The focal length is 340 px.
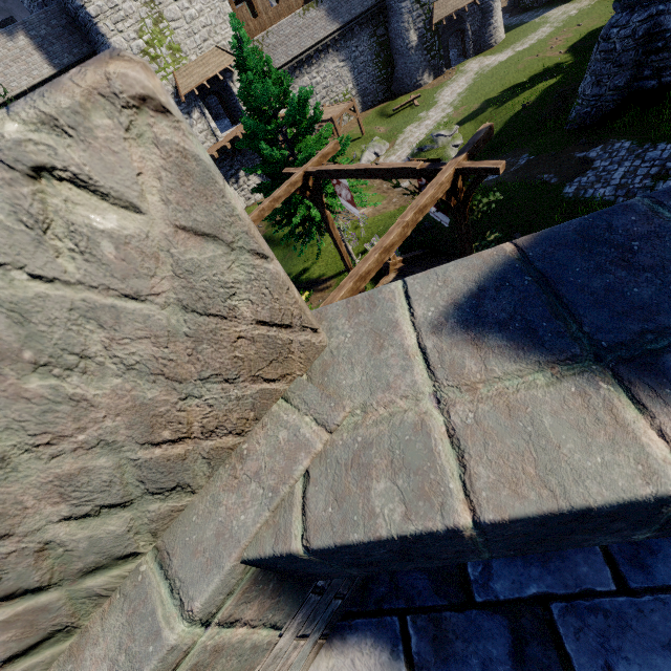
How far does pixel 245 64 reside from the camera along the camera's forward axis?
12.4 metres

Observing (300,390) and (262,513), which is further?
(300,390)

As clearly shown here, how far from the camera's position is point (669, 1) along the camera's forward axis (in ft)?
42.9

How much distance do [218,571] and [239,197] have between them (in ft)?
108

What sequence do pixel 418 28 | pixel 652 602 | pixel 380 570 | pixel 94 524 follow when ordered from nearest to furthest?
1. pixel 94 524
2. pixel 380 570
3. pixel 652 602
4. pixel 418 28

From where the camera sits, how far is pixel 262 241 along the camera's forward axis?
104 cm

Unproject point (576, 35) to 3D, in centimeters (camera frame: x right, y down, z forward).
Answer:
(2079, -2595, 2898)

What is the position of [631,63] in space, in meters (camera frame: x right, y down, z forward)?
(12.59, -11.57, 14.27)

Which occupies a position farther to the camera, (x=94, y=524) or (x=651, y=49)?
(x=651, y=49)

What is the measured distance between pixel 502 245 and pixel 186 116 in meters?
31.5

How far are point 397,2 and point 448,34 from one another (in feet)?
21.0

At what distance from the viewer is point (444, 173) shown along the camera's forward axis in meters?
7.93

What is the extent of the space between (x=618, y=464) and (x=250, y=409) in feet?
3.36

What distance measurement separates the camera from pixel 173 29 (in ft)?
76.6

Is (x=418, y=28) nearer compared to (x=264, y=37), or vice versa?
(x=264, y=37)

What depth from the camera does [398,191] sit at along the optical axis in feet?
77.7

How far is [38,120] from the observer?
0.62 meters

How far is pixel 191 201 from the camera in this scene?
0.83 meters

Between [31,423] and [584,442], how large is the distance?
4.19ft

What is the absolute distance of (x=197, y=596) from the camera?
92 cm

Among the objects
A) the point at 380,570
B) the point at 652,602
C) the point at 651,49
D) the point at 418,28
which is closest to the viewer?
the point at 380,570

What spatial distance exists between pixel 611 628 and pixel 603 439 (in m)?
1.09

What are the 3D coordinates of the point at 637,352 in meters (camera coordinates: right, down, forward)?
(0.80, 0.05, 0.89)
